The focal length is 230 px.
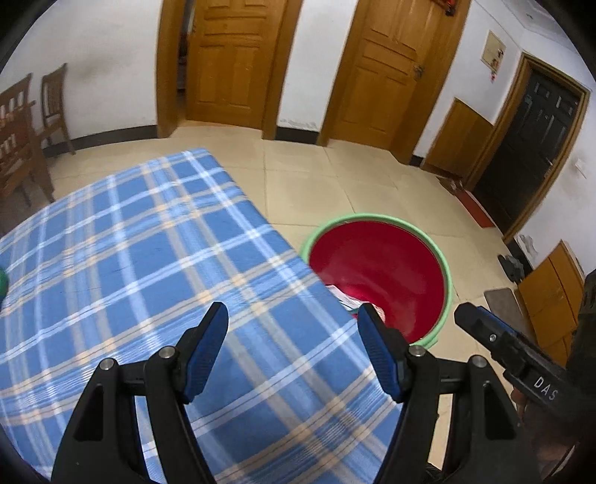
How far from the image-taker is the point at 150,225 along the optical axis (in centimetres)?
24.8

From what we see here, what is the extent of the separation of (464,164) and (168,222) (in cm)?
285.7

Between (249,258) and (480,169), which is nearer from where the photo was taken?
(249,258)

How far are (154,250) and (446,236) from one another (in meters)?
1.67

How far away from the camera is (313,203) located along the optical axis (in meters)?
1.26

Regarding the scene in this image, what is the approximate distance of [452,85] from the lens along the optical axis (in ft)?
4.28

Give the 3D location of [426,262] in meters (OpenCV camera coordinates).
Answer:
(0.230, 0.028, 0.355)

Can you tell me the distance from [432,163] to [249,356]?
2.55 m

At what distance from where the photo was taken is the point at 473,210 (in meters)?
1.79

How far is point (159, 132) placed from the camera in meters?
1.47

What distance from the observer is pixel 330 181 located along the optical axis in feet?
4.76

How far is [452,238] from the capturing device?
1371 mm

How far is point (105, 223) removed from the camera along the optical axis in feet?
0.77

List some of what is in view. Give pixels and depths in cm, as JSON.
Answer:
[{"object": "plaid-cloth counter", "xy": [123, 261], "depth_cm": 20.8}]

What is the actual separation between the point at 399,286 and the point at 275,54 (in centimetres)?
176.3

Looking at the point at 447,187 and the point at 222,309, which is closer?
the point at 222,309

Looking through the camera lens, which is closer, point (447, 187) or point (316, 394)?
point (316, 394)

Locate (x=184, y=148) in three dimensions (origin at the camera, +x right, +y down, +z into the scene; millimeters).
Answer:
(-809, -715, 1431)
